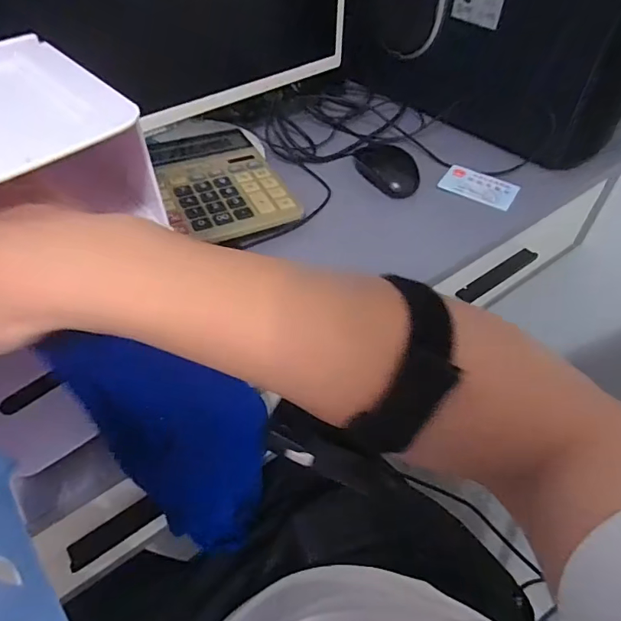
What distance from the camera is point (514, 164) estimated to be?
0.55 m

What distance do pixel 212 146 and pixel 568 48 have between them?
40.6cm

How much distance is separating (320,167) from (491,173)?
0.21m

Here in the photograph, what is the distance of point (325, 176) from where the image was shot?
1.822 ft

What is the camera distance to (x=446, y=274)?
45.8 cm

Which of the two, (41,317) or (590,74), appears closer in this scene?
(41,317)

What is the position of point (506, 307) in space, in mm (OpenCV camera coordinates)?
(426, -6, 980)

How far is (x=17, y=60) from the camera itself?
275mm

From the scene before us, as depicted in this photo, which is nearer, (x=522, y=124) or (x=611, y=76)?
(x=611, y=76)

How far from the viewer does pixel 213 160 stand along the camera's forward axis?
52.8 centimetres

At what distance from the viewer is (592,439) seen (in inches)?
7.19

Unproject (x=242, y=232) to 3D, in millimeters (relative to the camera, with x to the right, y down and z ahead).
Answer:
(-67, -77, 445)

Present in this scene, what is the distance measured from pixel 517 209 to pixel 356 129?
0.813ft

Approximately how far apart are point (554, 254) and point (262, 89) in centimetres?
49.2

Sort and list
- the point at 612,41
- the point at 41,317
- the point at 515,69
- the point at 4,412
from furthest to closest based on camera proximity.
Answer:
the point at 515,69, the point at 612,41, the point at 4,412, the point at 41,317

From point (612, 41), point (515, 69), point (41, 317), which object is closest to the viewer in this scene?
point (41, 317)

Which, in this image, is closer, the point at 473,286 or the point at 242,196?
the point at 242,196

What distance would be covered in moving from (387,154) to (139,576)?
562 mm

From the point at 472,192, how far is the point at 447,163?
0.06 meters

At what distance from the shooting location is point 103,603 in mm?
469

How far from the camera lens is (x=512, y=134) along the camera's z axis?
557 mm

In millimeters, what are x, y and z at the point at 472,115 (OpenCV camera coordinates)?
(213, -256, 595)

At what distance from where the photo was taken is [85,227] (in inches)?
7.77
